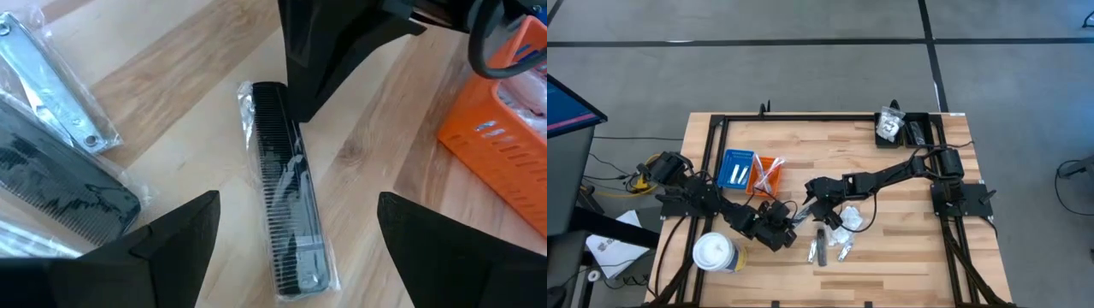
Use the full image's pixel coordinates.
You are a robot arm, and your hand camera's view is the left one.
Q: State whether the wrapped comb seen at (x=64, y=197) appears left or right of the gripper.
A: Left.
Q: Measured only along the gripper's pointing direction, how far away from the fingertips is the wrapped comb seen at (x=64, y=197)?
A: 13 mm.
